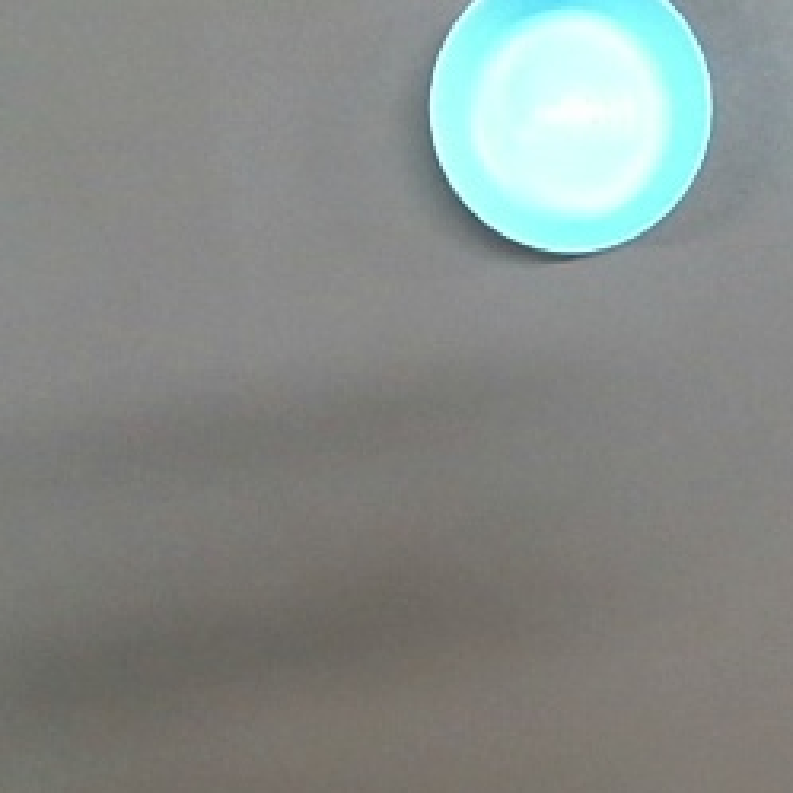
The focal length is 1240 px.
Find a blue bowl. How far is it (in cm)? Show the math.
Pixel: (571, 74)
Opposite edges: (431, 108), (711, 108)
Span in the image = 711 - 431 = 280 px
Actual span ≈ 12.1 cm
Distance from the camera = focal length · actual span / span in the image = 1240 · 12.1 / 280 = 53.6 cm
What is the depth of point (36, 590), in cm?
59.7
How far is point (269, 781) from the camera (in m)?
0.618
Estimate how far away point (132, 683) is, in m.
0.607
